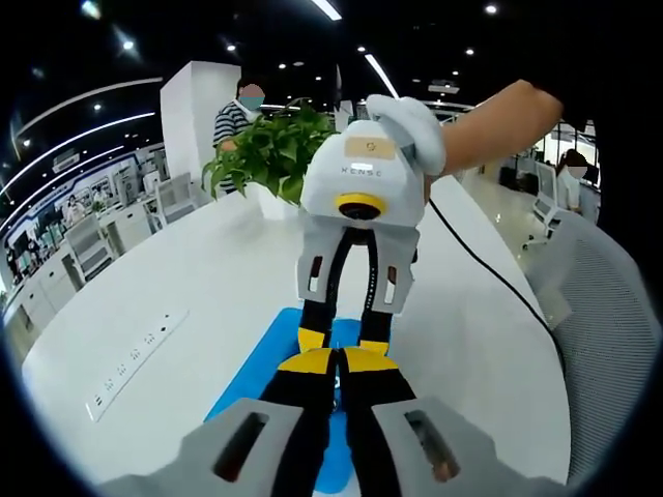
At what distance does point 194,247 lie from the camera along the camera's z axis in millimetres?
522

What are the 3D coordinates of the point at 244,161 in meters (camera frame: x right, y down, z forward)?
(-0.230, -0.223, 0.488)

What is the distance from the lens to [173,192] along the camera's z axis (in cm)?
186.3

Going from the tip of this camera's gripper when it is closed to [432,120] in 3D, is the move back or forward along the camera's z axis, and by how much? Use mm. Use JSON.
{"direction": "back", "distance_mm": 18}

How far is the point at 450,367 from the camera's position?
19.9cm

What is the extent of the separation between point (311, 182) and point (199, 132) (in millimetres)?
3207

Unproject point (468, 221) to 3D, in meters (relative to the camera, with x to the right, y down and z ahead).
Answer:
(0.377, -0.081, 0.539)

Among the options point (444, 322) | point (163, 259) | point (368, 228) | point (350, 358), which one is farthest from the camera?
point (163, 259)

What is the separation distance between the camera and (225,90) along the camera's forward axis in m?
2.36

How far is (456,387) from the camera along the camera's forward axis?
0.17 m

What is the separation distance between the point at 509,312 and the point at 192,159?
338.6 centimetres

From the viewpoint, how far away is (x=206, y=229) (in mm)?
640

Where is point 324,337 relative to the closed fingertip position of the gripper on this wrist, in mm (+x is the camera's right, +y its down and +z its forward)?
(-12, 6, 37)

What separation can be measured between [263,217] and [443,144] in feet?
2.09

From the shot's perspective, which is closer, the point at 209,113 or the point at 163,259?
the point at 163,259

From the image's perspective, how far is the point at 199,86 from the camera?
1.94 metres

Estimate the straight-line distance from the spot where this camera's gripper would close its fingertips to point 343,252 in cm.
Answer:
7.6

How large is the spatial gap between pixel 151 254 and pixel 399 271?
2.401 feet

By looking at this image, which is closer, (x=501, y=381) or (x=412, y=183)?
(x=412, y=183)

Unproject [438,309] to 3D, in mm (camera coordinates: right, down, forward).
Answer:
(147, 86, 282)

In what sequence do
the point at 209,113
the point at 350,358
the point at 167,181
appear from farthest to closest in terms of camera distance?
the point at 209,113 > the point at 167,181 > the point at 350,358

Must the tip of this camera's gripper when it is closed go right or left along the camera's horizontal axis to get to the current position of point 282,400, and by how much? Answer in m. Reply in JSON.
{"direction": "left", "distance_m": 0.021}

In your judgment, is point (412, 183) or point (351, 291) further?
point (351, 291)

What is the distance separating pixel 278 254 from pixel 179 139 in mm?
3221

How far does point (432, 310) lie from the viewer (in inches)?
11.07

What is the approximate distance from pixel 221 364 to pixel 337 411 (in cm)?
15.5

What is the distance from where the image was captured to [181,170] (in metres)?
2.51
